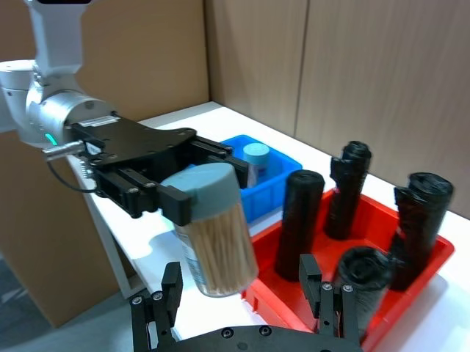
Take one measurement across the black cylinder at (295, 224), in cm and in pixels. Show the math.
Actual size ≈ 3.9 cm
Endpoints: (282, 222), (313, 228)
Size in the image = √((313 − 282)² + (228 − 222)²) = 32 px
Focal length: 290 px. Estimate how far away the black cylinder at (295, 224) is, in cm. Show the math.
Depth = focal length × actual size ÷ size in the image = 290 × 3.9 ÷ 32 = 35.3 cm
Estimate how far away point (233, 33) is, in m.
0.796
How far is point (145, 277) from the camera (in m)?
0.416
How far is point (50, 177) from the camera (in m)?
0.760
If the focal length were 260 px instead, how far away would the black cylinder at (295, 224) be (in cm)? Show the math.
Depth = focal length × actual size ÷ size in the image = 260 × 3.9 ÷ 32 = 31.7 cm
